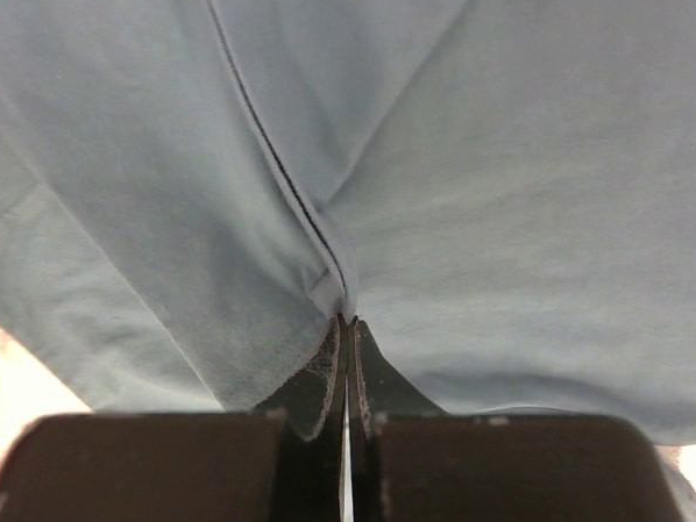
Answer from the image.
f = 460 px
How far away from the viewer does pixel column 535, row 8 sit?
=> 14.5 cm.
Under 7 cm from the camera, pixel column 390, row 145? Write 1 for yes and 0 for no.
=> 0
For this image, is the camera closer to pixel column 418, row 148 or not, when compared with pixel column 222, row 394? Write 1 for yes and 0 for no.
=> 1
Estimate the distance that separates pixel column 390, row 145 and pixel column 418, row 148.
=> 1.0 cm.
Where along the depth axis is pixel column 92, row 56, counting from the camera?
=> 16.2 cm.
